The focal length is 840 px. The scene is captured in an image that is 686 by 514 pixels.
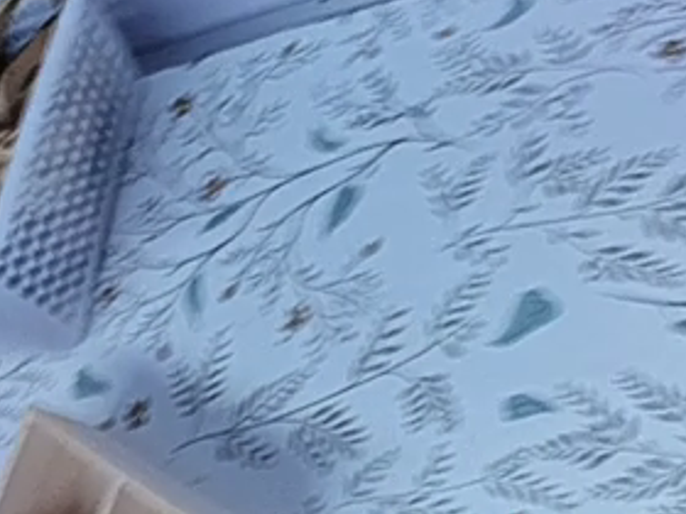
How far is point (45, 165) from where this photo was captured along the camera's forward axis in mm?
427

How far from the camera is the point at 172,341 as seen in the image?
44.3 centimetres

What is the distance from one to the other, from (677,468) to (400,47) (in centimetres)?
26.3

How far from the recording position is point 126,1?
526 millimetres

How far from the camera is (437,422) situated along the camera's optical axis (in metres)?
0.350

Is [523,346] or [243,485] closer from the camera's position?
[523,346]

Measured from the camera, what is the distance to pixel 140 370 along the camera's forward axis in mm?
447

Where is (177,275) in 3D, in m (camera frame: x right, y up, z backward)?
(-0.092, -0.011, -0.460)

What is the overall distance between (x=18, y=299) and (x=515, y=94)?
0.273 m

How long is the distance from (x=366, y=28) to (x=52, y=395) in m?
0.282

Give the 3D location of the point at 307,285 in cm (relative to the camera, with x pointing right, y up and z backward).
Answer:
(-1.7, -1.4, -41.2)

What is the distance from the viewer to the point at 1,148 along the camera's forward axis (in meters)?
0.438

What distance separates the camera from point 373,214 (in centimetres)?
40.8

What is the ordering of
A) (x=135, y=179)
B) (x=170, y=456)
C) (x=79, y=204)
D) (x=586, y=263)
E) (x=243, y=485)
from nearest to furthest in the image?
(x=586, y=263), (x=243, y=485), (x=170, y=456), (x=79, y=204), (x=135, y=179)

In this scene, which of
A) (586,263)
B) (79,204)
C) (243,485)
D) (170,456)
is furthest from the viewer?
(79,204)

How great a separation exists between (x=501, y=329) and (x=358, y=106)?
0.153m

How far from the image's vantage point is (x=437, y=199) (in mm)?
392

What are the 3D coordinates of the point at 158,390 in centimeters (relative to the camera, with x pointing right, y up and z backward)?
(-9.9, -7.1, -43.6)

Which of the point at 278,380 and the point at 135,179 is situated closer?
the point at 278,380

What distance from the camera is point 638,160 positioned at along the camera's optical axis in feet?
1.138

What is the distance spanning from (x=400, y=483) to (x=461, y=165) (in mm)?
151

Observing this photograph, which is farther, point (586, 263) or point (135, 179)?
point (135, 179)

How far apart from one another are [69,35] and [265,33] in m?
0.126
